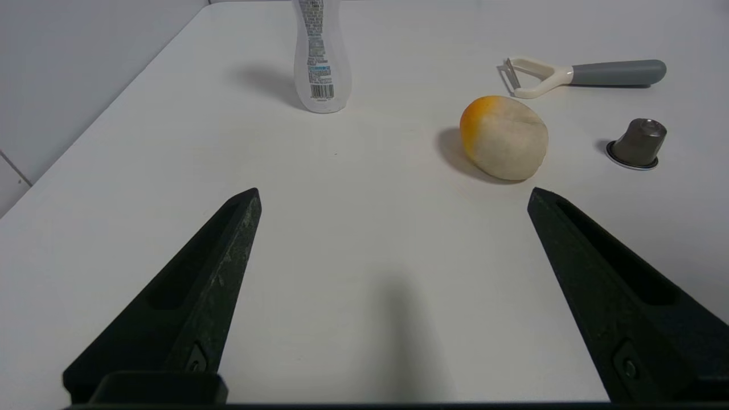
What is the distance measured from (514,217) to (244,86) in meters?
0.334

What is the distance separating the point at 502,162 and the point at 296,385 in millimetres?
220

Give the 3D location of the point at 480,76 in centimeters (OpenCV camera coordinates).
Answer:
(14.3, -15.0, 43.8)

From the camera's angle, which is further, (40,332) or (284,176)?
(284,176)

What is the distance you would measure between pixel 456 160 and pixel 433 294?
13.9 cm

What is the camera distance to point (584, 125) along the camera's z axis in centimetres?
36.3

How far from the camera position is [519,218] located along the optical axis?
0.282 meters

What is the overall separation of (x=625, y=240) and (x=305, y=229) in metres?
0.235

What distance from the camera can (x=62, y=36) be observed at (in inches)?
14.09

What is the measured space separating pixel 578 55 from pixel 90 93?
22.97 inches

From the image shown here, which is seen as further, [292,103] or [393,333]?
[292,103]

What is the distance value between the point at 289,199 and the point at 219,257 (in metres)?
0.206

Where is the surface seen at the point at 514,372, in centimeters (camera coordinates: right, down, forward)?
(8.6, 9.5, 20.5)

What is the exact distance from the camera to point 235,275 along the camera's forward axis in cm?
11.3

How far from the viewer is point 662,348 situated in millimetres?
74

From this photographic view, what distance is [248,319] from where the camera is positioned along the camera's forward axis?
23.3 cm

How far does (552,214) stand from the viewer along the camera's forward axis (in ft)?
0.390

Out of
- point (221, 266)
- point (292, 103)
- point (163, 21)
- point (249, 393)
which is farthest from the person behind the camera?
point (163, 21)

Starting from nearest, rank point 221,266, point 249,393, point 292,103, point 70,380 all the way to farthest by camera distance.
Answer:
point 70,380
point 221,266
point 249,393
point 292,103

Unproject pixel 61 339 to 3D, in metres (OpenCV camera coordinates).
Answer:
(-0.189, 0.086, 0.229)

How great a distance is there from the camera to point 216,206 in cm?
30.1

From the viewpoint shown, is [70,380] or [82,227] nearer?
[70,380]

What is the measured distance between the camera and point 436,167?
32.6cm
